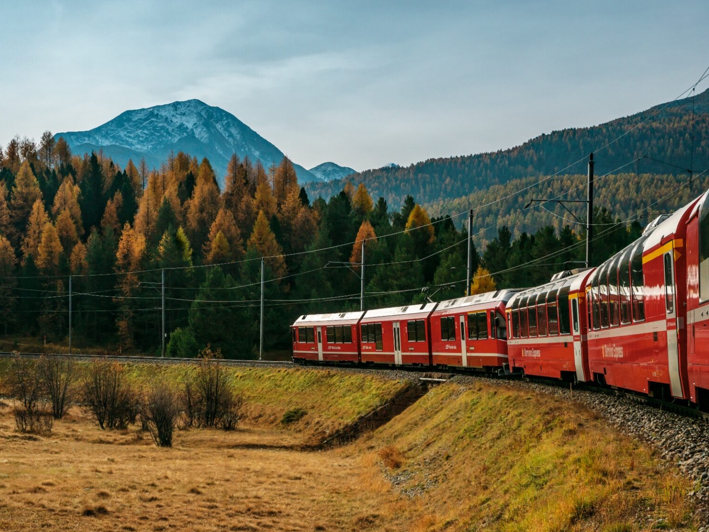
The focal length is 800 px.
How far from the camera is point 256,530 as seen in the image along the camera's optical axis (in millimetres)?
23939

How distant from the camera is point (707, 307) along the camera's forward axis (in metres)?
11.5

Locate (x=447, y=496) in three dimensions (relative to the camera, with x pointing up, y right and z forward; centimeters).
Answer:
(-616, 248, 2138)

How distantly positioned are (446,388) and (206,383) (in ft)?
62.5

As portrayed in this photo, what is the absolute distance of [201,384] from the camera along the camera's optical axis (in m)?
48.8

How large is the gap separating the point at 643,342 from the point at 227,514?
1465cm

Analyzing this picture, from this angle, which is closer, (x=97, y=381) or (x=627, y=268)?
(x=627, y=268)

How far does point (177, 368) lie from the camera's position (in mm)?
65430

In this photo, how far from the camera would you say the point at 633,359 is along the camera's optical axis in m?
18.1

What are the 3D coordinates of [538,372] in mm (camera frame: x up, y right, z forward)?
(-3814, 6619, 28851)

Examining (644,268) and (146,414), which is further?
(146,414)

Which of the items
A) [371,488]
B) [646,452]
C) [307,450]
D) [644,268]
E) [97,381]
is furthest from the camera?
[97,381]

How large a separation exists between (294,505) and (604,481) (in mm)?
15482

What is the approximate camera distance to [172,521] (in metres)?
24.3

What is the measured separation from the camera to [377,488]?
26924mm

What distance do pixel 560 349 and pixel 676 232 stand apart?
1219 centimetres

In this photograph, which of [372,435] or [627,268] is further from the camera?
[372,435]

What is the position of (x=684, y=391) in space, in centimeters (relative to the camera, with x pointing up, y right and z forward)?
(-219, 574, 1405)

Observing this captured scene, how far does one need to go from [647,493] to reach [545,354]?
54.4ft

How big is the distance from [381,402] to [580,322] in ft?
58.4

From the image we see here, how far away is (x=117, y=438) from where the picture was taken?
4285cm

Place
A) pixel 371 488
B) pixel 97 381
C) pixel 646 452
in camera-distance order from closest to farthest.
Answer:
pixel 646 452
pixel 371 488
pixel 97 381

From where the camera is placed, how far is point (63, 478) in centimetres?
2833
